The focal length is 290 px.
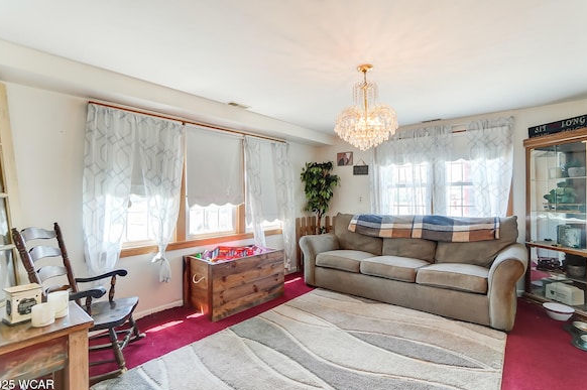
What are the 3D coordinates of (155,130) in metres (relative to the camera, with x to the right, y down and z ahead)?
(-1.46, -0.69, 3.09)

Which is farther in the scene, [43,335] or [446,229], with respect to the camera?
[446,229]

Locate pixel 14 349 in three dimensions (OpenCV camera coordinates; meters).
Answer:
(-1.07, 0.59, 1.15)

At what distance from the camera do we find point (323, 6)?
157 centimetres

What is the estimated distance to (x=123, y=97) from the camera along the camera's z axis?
2.61m

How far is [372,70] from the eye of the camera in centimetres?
237

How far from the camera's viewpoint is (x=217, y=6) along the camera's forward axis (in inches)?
62.5

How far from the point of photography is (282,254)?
12.2 feet

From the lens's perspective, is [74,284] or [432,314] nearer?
[74,284]

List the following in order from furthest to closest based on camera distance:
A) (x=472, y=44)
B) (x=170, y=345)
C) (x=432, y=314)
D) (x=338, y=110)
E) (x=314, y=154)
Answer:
(x=314, y=154), (x=338, y=110), (x=432, y=314), (x=170, y=345), (x=472, y=44)

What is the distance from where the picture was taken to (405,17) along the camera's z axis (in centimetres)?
165

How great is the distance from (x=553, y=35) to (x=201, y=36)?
2.31m

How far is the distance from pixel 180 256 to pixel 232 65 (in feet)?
7.16

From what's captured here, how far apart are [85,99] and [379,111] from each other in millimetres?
2649

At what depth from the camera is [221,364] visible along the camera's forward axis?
7.07ft

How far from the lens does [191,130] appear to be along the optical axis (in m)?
3.42

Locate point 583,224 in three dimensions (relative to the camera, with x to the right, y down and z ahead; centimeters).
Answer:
(294, 30, 286)

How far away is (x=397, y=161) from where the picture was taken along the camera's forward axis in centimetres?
430

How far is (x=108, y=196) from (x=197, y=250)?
45.4 inches

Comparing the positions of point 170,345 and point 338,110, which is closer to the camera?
point 170,345

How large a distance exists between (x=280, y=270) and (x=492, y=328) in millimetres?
2245

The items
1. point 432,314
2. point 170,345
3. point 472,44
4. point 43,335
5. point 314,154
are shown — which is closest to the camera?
point 43,335

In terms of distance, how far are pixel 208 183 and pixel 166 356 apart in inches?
75.0
